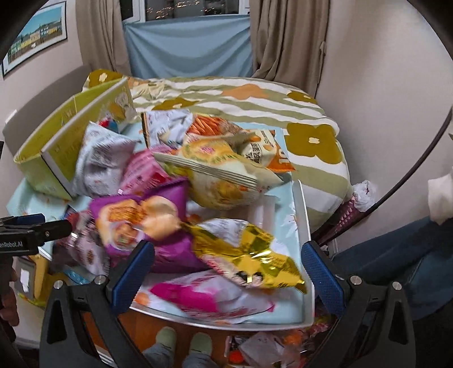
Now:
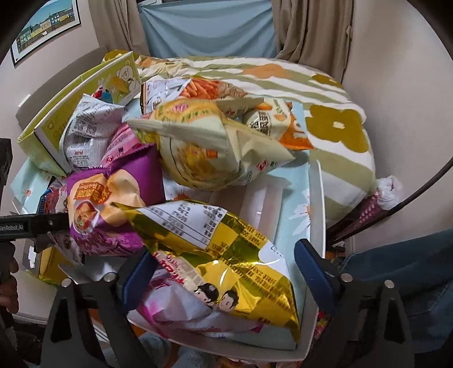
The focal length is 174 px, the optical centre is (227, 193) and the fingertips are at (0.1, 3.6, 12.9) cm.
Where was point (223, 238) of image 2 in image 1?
[246, 239]
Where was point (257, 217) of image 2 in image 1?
[259, 226]
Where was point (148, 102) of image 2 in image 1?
[151, 131]
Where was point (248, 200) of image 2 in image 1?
[251, 215]
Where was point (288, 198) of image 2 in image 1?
[278, 210]
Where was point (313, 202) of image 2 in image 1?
[298, 212]
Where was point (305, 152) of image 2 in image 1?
[288, 173]
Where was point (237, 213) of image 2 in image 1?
[251, 223]
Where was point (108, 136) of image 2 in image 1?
[122, 165]
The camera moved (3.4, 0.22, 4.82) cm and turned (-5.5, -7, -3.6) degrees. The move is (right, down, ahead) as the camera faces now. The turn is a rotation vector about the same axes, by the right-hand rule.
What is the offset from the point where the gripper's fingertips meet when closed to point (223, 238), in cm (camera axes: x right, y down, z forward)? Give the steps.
Same point in image 1: (246, 239)
Lens distortion: small
With the camera's turn undone = (246, 239) rotated by (5.5, 7, 3.6) degrees = (265, 224)
Disparity in x = 265 - 223 = 42 px
Pixels from centre = 265 - 227 = 38 px
Depth = (focal length · move right - pixels from centre · move ahead) / disparity = (174 · 3.4 - 38 · 4.82) / 42 = (591.6 - 183.16) / 42 = 408.44 / 42 = 9.7 cm
Right of the camera = (x - centre x) · depth / focal length = (223 - 227) · 9.7 / 174 = -0.2 cm
Down from the camera = (y - centre y) · depth / focal length = (238 - 193) · 9.7 / 174 = 2.5 cm
From the fingertips = (right, down, depth) - fingertips = (-0.2, 2.5, 9.7) - (0.1, 3.6, 12.9) = (-0.3, -1.1, -3.2) cm
Would the fingertips close on that exact spot? no
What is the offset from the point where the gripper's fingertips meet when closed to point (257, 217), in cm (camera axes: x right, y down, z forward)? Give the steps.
Same point in image 1: (259, 226)
Lens distortion: too large to triangulate
Estimated depth ≈ 14.1 cm
Right of the camera = (x - centre x) · depth / focal length = (257 - 227) · 14.1 / 174 = 2.4 cm
Down from the camera = (y - centre y) · depth / focal length = (217 - 193) · 14.1 / 174 = 1.9 cm
From the fingertips = (right, down, depth) - fingertips = (2.4, 1.9, 14.1) - (0.1, 3.6, 12.9) = (2.3, -1.7, 1.2) cm
Would the fingertips close on that exact spot? no
